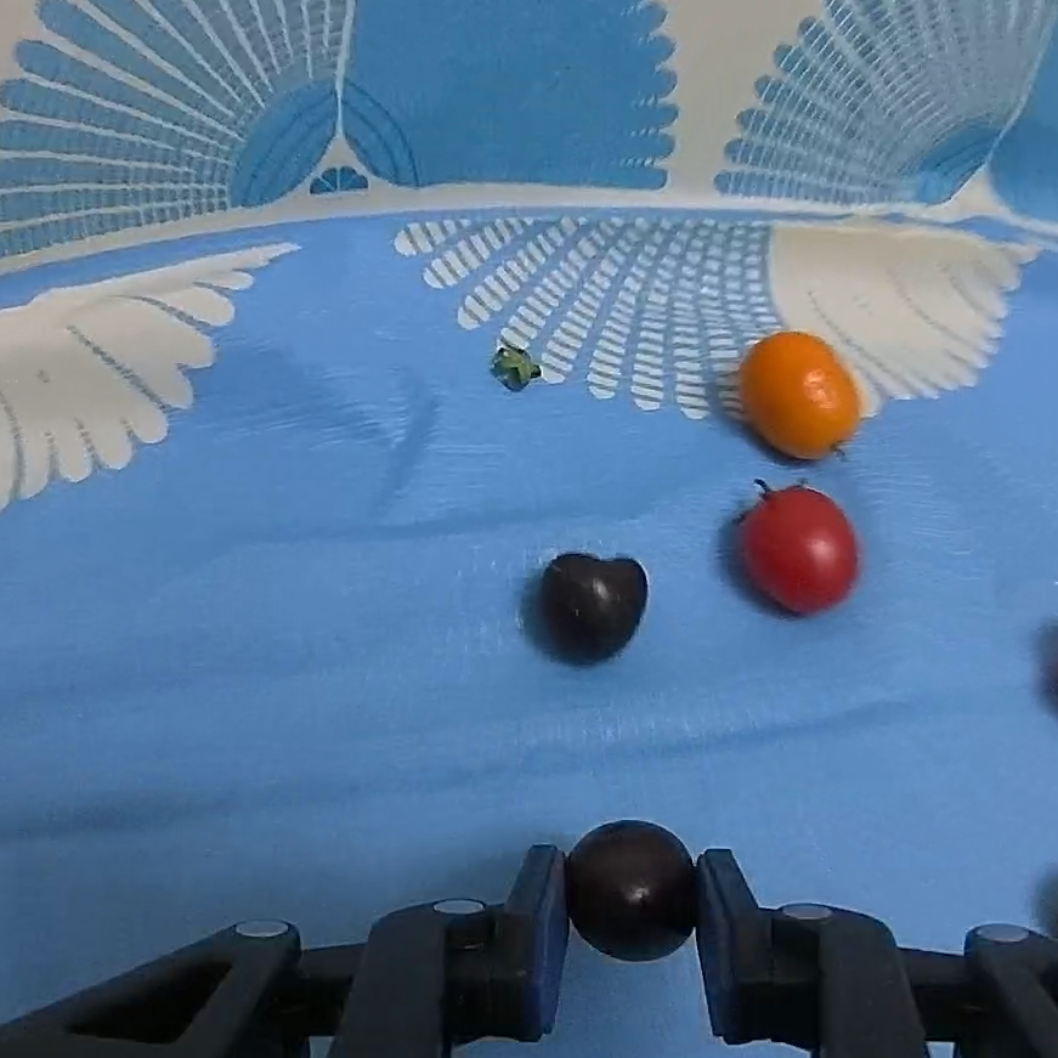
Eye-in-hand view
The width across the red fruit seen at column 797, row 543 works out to 1.3 in.
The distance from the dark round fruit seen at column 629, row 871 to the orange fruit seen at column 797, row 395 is 6.6 in.
